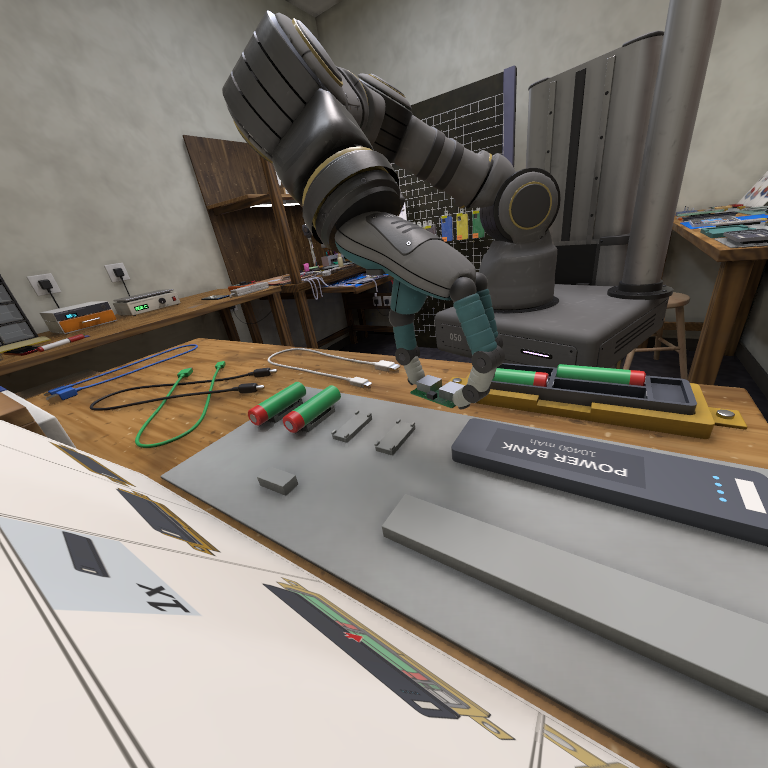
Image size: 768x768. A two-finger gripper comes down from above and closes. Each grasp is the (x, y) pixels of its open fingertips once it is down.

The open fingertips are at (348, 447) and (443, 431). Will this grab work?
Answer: No

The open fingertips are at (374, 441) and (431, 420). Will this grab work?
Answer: No

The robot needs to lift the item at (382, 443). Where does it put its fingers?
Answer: [[385, 471], [404, 413]]

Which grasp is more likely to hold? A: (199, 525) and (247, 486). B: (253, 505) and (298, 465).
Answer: B

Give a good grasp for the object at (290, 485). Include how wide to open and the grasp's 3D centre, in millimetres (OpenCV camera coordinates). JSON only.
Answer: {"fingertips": [[260, 501], [295, 469]], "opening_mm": 36, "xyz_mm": [-78, 75, 245]}

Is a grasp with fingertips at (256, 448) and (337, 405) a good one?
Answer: No

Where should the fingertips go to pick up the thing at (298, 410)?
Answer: [[276, 439], [351, 398]]

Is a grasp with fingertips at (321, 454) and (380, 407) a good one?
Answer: Yes

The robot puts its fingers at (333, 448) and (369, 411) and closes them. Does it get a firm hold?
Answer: Yes

